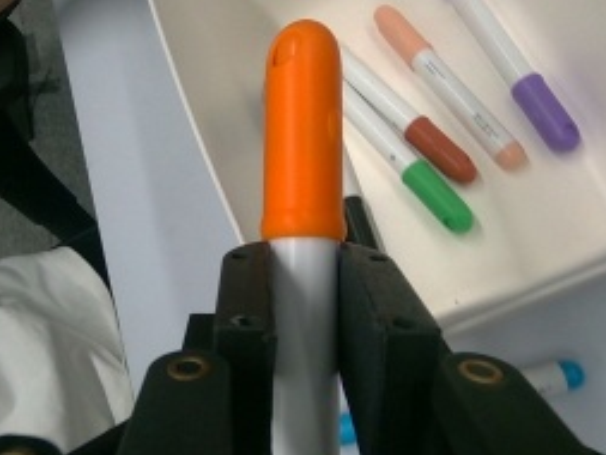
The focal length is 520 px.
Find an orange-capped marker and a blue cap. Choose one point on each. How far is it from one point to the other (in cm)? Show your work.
Orange-capped marker: pixel (300, 140), depth ≈ 10.4 cm
Blue cap: pixel (573, 374), depth ≈ 25.1 cm
Gap across the image ≈ 16.9 cm
Depth gap = 25.1 - 10.4 = 14.7 cm
Distance = √(gap across the image² + depth gap²) = √(16.9² + 14.7²) = 22.4 cm
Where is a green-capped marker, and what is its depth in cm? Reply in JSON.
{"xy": [417, 168], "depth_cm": 28.9}
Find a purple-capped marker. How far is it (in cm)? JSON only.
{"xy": [511, 61], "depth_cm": 29.4}
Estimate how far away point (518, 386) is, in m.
0.065
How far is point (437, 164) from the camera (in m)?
0.293
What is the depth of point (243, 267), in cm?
9.2
